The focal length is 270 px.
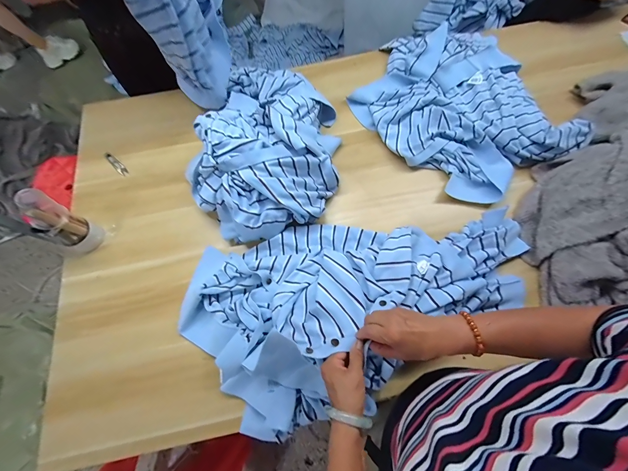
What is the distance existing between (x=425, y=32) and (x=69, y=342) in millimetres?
1613

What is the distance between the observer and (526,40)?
34.89 inches

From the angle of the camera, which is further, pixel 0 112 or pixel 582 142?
pixel 0 112

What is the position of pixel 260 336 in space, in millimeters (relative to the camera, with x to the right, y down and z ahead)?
(-111, 210, 551)

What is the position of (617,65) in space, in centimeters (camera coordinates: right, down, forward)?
(95.4, -53.5, 83.5)

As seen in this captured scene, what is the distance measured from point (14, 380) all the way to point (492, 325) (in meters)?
1.936

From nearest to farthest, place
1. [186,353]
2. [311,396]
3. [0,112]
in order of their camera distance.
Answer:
[311,396], [186,353], [0,112]

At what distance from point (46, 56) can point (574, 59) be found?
9.549 feet

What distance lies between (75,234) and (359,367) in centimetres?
72.8

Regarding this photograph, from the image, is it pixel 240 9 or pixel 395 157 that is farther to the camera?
pixel 240 9

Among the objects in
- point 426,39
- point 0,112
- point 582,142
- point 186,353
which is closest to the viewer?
point 186,353

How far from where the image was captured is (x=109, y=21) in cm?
73.9

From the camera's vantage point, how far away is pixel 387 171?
2.444 feet

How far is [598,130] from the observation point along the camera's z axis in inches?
27.90

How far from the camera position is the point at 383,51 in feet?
2.899

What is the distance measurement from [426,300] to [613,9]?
1267 mm

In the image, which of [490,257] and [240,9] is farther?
[240,9]

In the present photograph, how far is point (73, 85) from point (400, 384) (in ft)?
9.162

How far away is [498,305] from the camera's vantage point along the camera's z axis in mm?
593

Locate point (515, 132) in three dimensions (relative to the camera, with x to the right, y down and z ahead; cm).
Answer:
(52.8, -26.9, 69.5)

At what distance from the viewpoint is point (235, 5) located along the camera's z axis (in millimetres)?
1843

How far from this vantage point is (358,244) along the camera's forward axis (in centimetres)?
66.8

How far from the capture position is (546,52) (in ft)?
2.875
